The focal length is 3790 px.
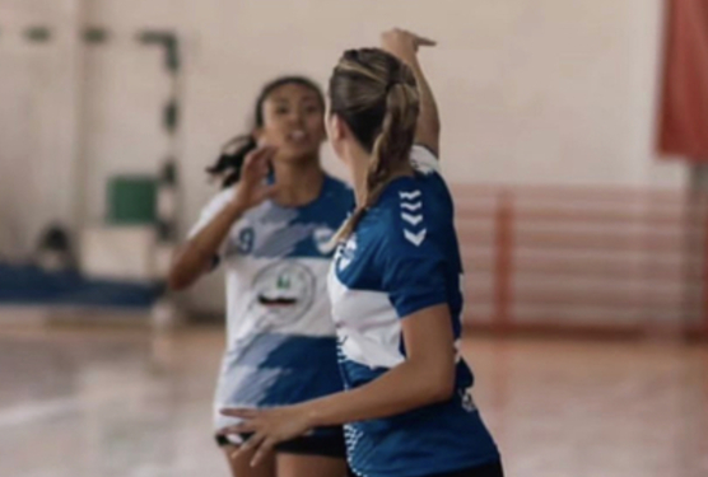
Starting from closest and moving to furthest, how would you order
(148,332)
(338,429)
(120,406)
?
(338,429), (120,406), (148,332)

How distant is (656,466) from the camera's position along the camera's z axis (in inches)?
823

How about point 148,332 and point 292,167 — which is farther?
point 148,332

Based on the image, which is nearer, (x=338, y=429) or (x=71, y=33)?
(x=338, y=429)

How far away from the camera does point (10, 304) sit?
119 ft

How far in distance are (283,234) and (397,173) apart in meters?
3.82

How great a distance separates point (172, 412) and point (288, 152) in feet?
42.8

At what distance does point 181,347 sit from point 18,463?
503 inches

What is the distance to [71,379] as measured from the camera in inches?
1085

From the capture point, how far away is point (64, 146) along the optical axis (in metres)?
37.9

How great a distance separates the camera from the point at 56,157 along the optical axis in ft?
125

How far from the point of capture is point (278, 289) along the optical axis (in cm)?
1160

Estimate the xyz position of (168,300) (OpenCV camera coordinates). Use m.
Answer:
(-1.79, 0.60, 36.66)

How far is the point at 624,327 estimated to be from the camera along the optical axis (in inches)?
1431

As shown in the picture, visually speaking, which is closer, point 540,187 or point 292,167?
point 292,167

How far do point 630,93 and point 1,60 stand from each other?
6.32 metres

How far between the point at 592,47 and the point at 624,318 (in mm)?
2617

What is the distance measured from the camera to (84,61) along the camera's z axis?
124 feet

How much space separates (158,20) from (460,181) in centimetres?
343

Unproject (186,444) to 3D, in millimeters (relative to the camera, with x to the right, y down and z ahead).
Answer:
(-955, 1177, 21630)

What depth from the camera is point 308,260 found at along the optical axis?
11585 mm

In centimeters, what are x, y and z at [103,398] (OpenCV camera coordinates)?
(-169, 108, 2557)

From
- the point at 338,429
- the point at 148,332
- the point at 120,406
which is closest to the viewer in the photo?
the point at 338,429
